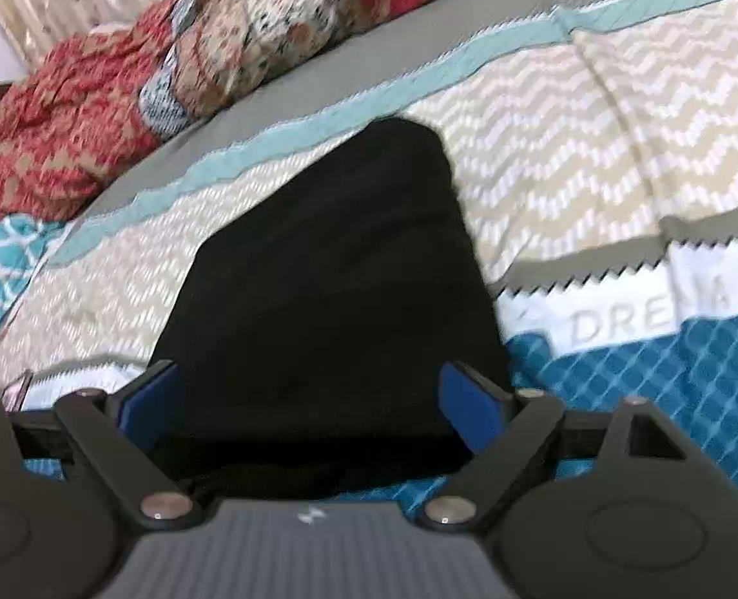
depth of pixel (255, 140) About 59 centimeters.
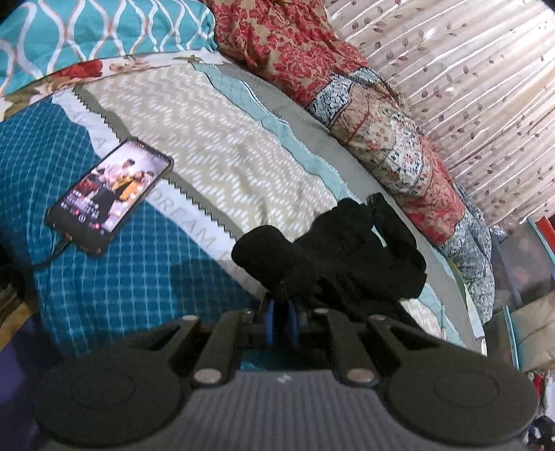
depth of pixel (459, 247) About 79 centimeters.
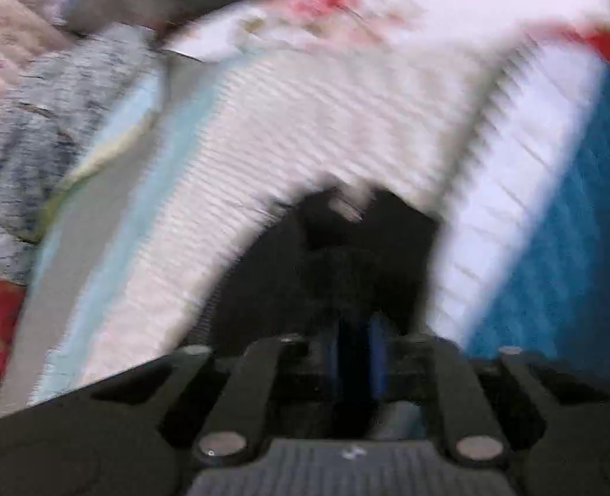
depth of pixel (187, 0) About 62 centimeters.
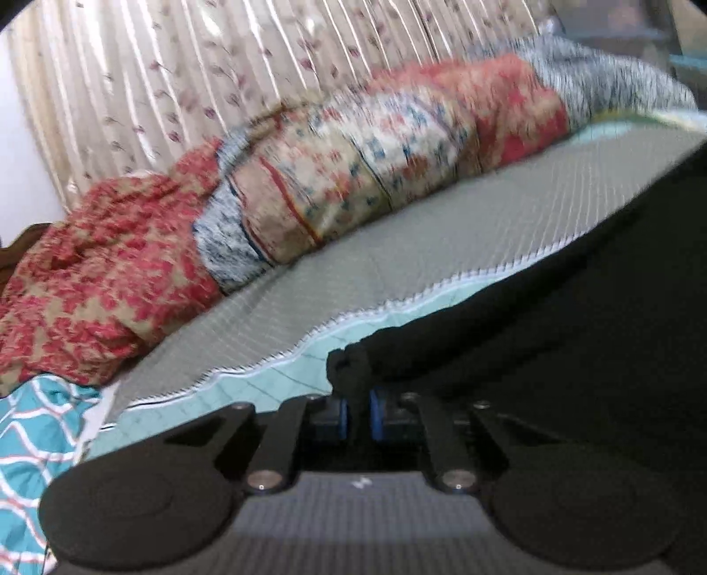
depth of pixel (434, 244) About 36 centimeters.
